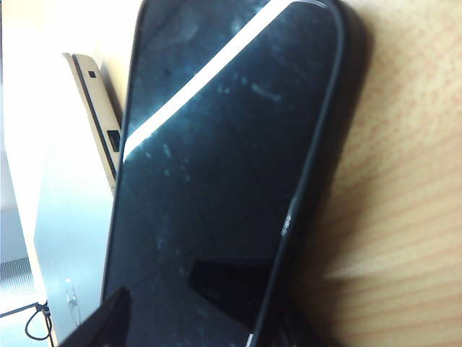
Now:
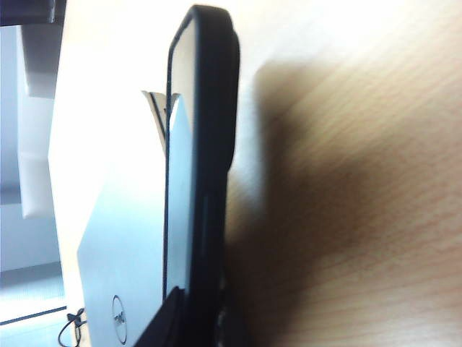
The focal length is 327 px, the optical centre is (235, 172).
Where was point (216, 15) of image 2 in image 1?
moved
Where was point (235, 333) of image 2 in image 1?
on the gripper
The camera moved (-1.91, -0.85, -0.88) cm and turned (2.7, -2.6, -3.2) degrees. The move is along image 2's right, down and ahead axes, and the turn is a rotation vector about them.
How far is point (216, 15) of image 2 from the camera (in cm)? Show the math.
Same point in image 1: it moved, so can't triangulate
Depth ≈ 7.8 cm
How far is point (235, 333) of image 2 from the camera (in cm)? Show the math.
Same point in image 1: it moves with the camera, so can't triangulate
Depth ≈ 7.8 cm
